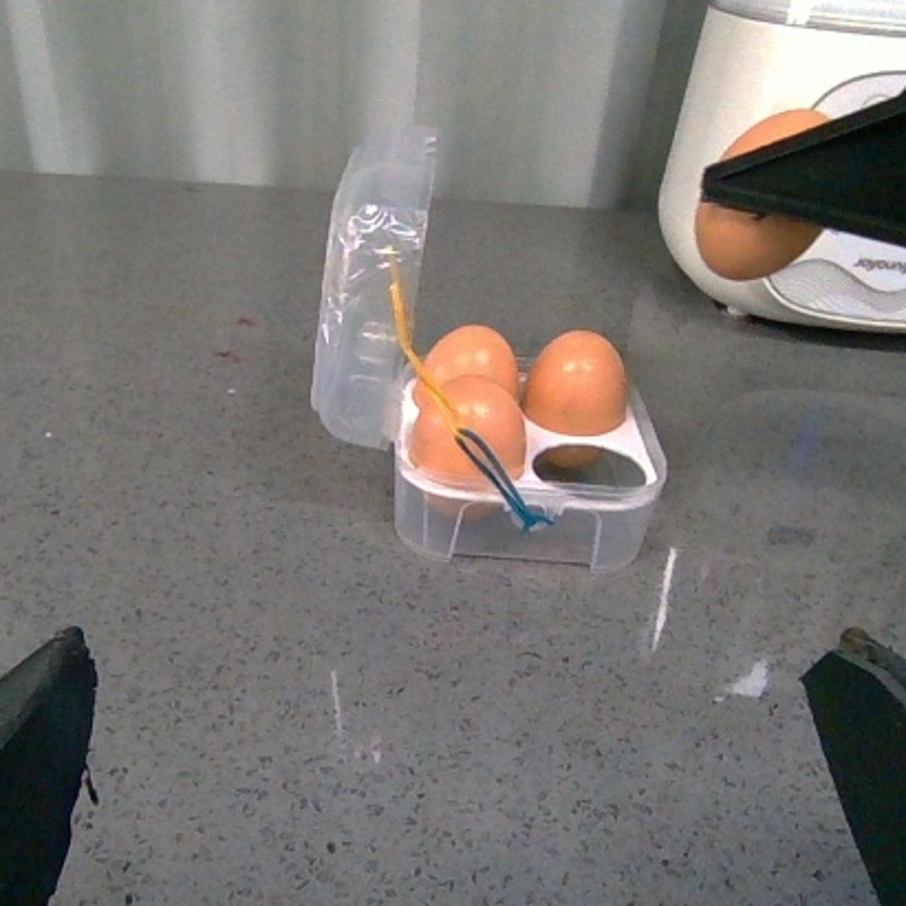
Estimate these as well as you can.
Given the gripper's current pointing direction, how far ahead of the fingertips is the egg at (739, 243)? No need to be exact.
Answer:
20 centimeters
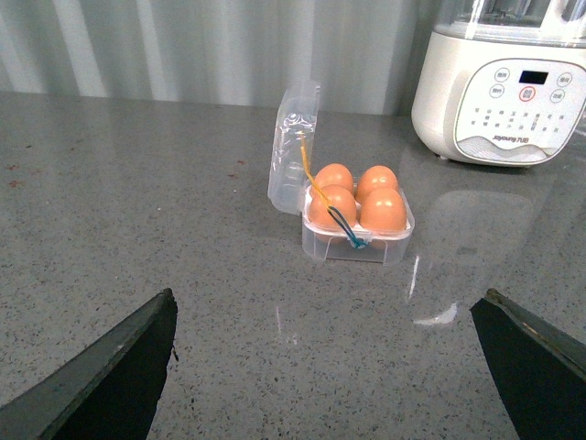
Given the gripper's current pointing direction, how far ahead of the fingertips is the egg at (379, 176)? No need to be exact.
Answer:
24 centimeters
